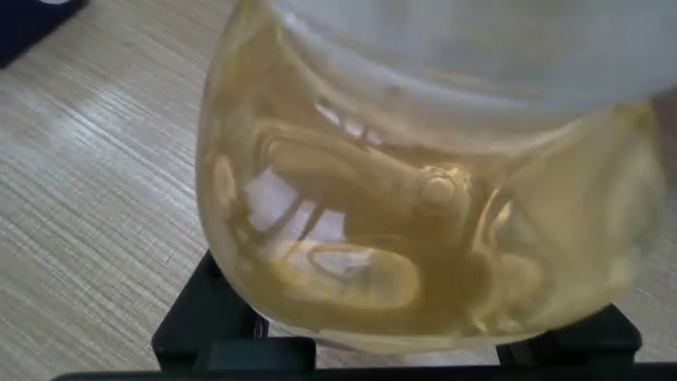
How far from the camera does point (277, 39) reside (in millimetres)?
226

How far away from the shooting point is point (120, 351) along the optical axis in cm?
15.3

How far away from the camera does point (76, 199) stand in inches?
7.22

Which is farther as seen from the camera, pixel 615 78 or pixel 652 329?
pixel 615 78

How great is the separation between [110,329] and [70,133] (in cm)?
11.8

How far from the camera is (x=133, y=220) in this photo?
0.591 ft

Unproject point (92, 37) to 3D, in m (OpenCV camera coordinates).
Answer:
(-0.169, -0.105, 0.238)

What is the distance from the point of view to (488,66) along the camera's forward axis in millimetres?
230

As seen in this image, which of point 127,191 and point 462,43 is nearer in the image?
point 127,191

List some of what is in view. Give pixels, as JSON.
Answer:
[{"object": "bottle", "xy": [424, 212]}]

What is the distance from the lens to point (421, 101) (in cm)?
21.2

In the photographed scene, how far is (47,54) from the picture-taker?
0.228 m

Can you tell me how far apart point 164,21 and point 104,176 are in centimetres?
12.9

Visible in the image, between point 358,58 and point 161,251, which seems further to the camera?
point 358,58

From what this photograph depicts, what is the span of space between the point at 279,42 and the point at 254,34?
0.063 ft

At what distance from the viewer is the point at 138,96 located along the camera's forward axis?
216mm

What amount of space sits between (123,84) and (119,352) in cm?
16.0

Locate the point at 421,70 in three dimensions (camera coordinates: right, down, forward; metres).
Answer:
(0.055, -0.077, 0.223)
